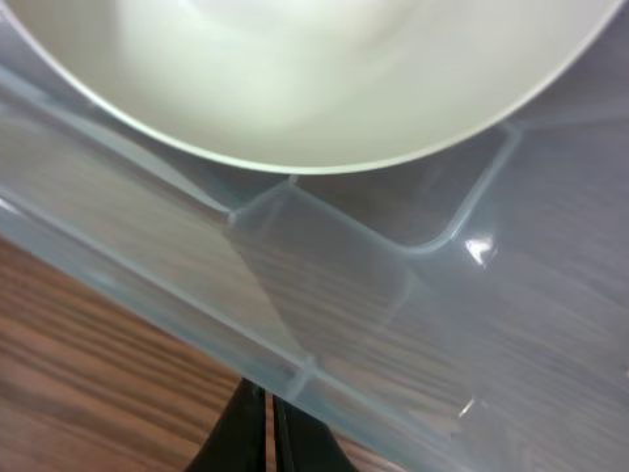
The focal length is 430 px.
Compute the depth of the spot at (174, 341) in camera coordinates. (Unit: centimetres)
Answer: 21.2
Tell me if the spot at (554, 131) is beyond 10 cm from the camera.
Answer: Yes
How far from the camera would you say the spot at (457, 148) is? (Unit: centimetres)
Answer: 19.4
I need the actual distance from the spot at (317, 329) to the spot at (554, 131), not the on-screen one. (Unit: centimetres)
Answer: 14.0
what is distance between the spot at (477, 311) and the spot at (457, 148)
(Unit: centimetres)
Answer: 8.0
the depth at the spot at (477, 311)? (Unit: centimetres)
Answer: 21.4
